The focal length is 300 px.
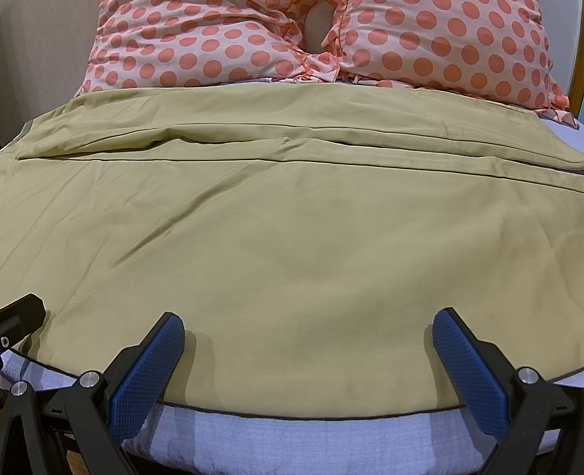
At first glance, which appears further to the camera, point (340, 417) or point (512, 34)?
point (512, 34)

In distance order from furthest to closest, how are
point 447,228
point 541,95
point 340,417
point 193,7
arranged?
point 193,7
point 541,95
point 447,228
point 340,417

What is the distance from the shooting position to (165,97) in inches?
12.66

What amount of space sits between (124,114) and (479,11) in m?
0.493

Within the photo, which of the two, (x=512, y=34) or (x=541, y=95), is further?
(x=541, y=95)

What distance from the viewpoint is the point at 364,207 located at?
0.546ft

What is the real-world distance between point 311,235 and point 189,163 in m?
0.120

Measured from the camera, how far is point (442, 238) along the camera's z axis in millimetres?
144

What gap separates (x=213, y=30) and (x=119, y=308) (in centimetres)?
44.4

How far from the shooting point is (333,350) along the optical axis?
0.107m

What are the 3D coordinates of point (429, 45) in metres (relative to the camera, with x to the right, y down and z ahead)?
(0.180, -0.256, 0.307)

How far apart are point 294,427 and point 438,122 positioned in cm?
26.5

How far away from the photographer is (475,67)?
0.306 meters

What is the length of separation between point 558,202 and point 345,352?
204 mm

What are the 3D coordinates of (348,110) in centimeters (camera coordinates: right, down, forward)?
(5.2, -11.9, 25.9)

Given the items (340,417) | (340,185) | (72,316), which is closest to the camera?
(340,417)

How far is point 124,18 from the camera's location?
1.203ft

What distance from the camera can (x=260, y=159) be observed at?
208mm

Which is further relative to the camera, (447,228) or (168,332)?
(447,228)

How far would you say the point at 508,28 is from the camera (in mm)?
262

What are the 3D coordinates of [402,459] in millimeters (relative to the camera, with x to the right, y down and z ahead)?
(35, 74, 74)

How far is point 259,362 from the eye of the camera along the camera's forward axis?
0.344 ft

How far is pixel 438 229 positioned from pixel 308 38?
50.9 centimetres
